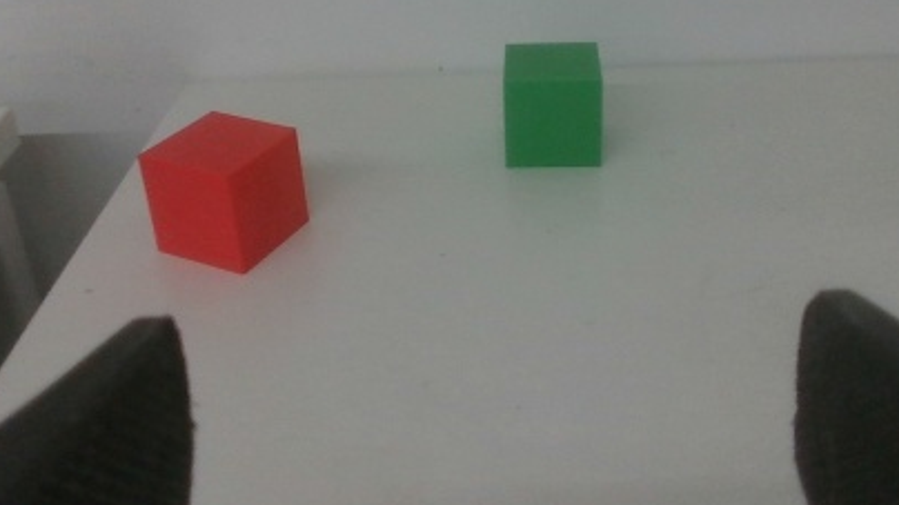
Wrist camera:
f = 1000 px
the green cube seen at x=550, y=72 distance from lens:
52.0cm
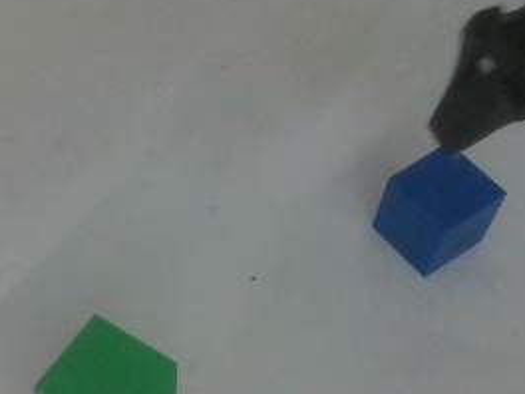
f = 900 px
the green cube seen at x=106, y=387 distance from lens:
41.7cm
